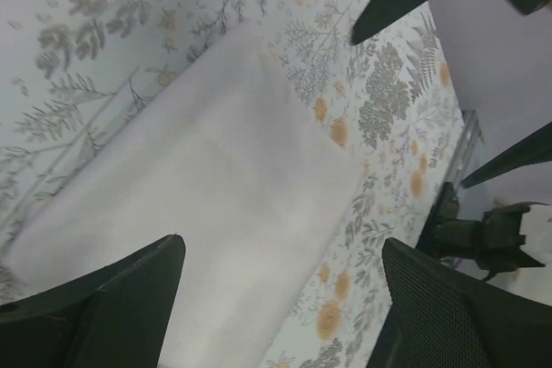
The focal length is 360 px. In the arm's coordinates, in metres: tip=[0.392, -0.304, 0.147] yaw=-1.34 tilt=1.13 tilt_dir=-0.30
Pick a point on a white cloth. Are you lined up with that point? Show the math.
White cloth: pixel (227, 164)
Where the gripper would land, going straight down: (140, 228)
Error right in the image ≈ 0.062 m
Error up in the image ≈ 0.047 m
Image right, in the arm's axes = (cos(yaw), sin(yaw)) = (cos(-1.34), sin(-1.34)) = (0.229, -0.973)
Image up, in the arm's axes = (-sin(yaw), cos(yaw)) = (0.973, 0.229)
Move = error right · image right + error up · image up = 0.062 · (0.229, -0.973) + 0.047 · (0.973, 0.229) = (0.060, -0.050) m
Goal = tip + move = (0.392, -0.304) + (0.060, -0.050) = (0.452, -0.354) m
Length of the move = √(0.060² + (-0.050)²) = 0.078 m
Lined up (within 0.02 m)? 0.078 ≥ 0.02, so no
